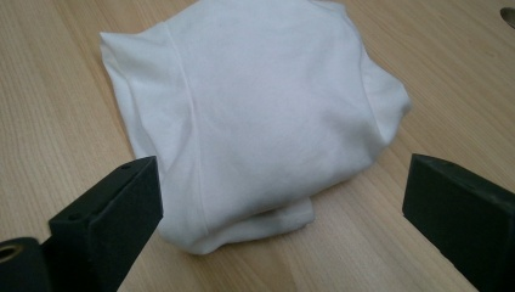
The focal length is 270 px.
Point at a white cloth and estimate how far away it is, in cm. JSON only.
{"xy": [261, 106], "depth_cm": 13.5}
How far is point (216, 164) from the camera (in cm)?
12.7
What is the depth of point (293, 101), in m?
0.136
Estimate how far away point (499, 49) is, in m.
0.273
